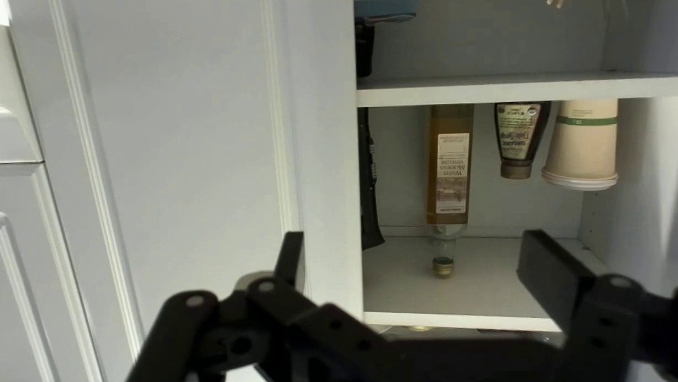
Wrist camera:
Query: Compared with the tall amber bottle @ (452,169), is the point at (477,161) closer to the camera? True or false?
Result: False.
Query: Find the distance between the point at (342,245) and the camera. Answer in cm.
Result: 46
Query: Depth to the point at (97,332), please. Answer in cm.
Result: 53
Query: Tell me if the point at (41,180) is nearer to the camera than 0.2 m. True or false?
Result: False.
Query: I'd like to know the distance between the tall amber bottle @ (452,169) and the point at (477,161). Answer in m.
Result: 0.18
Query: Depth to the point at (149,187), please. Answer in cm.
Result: 46
